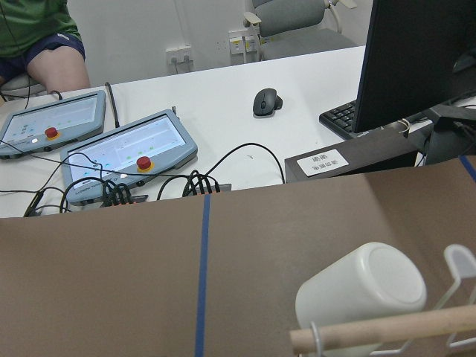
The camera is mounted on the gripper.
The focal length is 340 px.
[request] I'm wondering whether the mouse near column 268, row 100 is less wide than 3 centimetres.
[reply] no
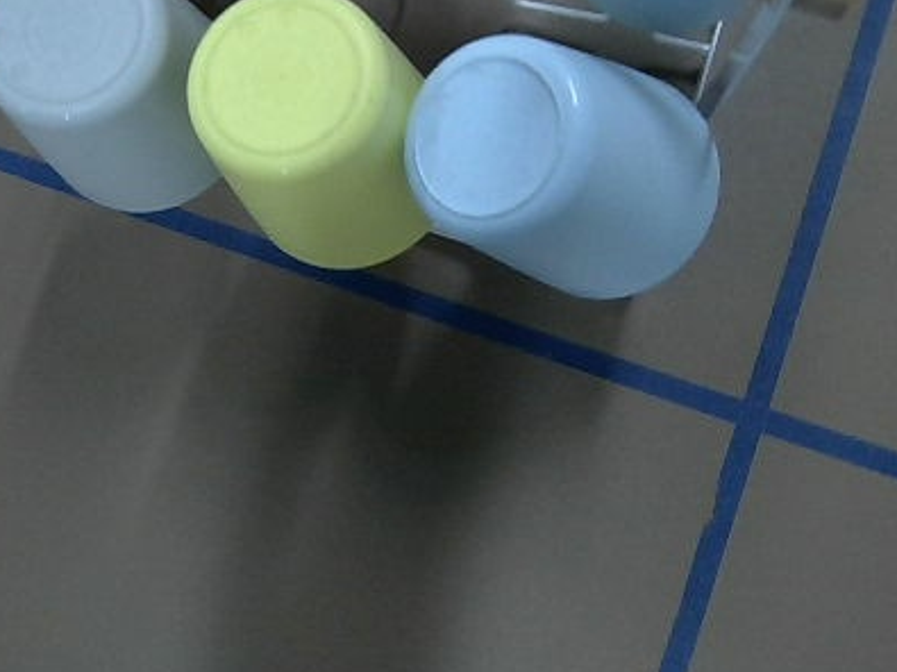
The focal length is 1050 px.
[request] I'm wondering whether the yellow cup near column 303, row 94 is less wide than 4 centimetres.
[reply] no
